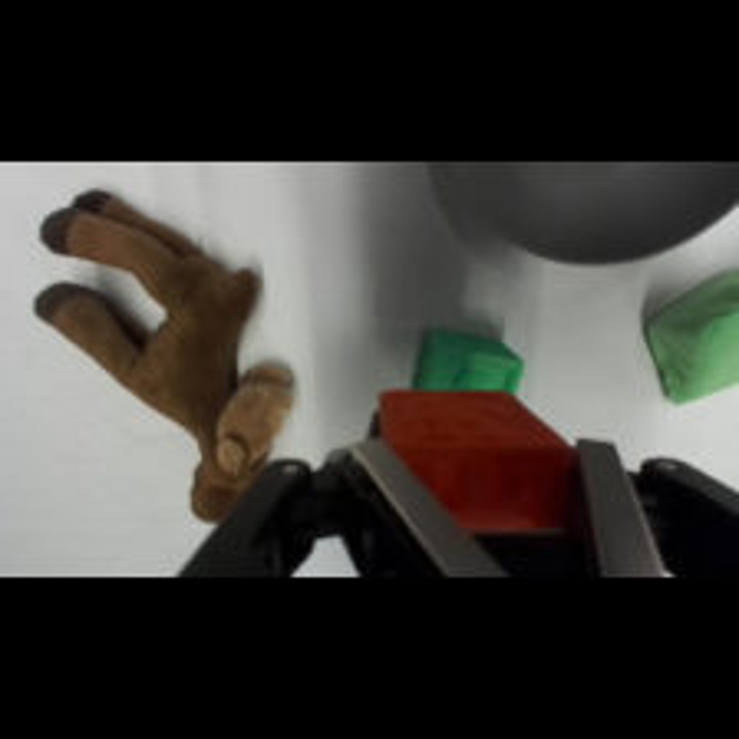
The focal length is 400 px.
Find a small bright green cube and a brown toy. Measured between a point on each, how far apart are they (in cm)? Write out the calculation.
Small bright green cube: at (447, 361), depth ≈ 24.2 cm
Brown toy: at (186, 371), depth ≈ 25.5 cm
Gap in the image plane ≈ 16.4 cm
Depth gap = 25.5 - 24.2 = 1.3 cm
Straight-line distance = √(gap in the image plane² + depth gap²) = √(16.4² + 1.3²) = 16.5 cm
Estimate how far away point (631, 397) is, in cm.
29.9
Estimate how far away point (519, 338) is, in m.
0.290
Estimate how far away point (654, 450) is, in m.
0.311
